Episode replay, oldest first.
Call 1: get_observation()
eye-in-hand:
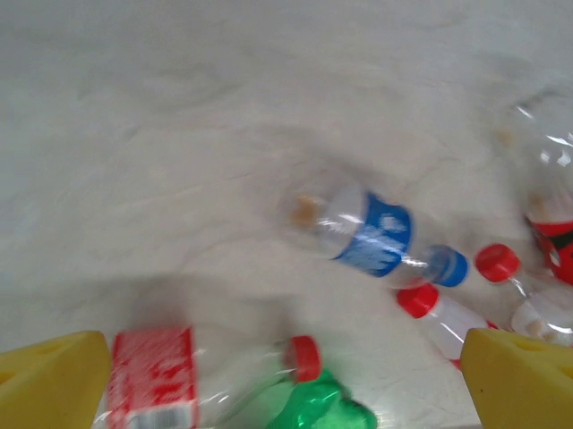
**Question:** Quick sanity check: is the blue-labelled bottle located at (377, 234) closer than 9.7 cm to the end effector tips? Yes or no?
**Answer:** No.

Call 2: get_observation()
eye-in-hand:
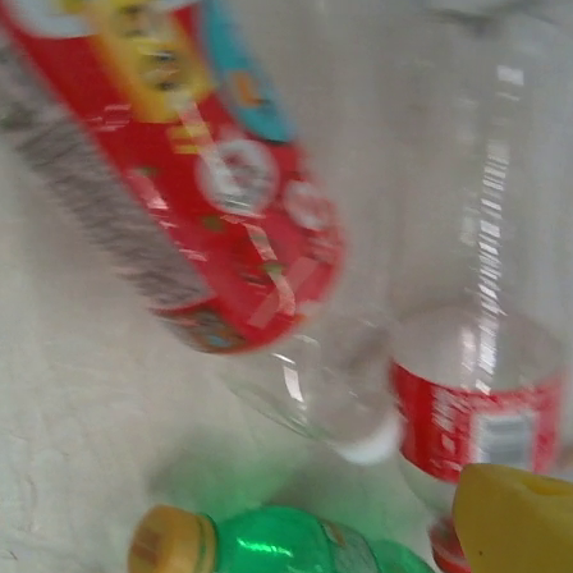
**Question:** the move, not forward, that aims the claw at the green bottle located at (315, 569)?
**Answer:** 3.6 cm to the right, 10.0 cm down.

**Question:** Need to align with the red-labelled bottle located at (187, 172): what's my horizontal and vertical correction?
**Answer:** 0.7 cm to the left, 5.0 cm up.

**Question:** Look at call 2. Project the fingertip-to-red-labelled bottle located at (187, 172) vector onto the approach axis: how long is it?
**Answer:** 3.8 cm.

